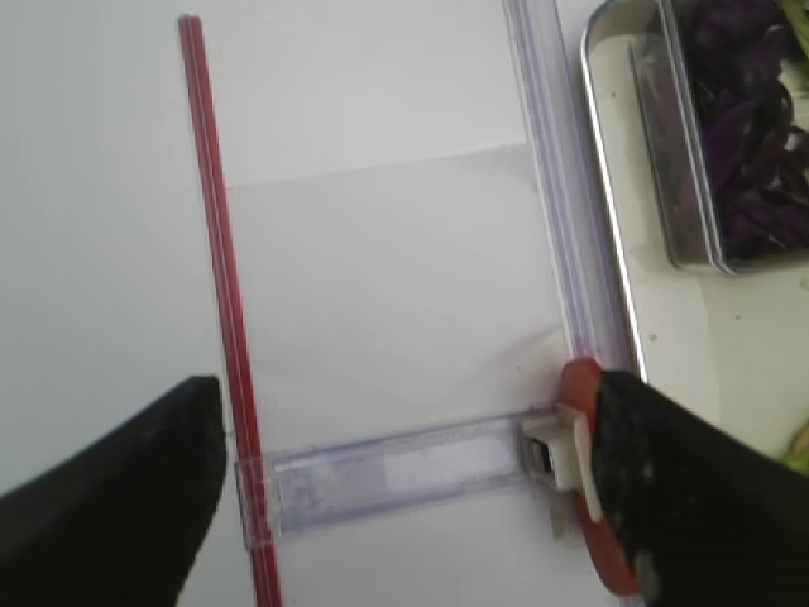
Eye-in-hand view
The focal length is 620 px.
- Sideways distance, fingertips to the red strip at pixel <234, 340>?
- 8.1 cm to the left.
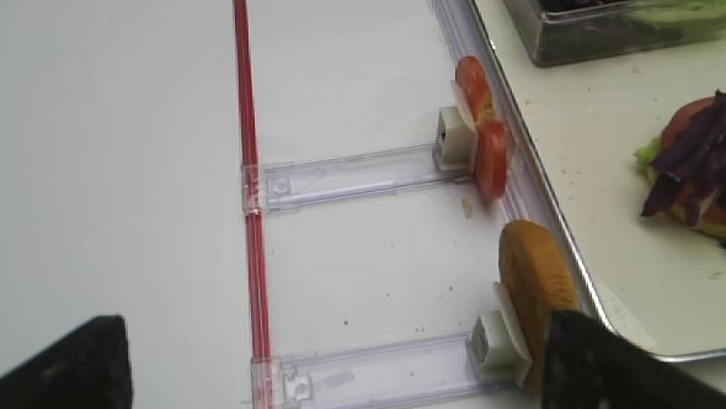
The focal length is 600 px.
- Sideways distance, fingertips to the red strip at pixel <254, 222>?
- 5.0 cm to the left.
